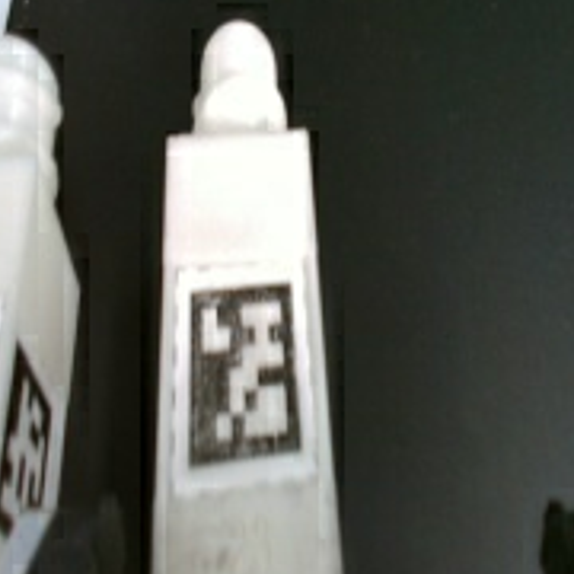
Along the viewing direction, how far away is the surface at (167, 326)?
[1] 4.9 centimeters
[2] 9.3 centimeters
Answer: [2] 9.3 centimeters
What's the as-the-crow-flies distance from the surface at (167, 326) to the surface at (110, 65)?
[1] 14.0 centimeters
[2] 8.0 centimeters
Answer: [2] 8.0 centimeters
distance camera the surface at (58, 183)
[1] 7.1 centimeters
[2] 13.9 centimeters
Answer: [2] 13.9 centimeters
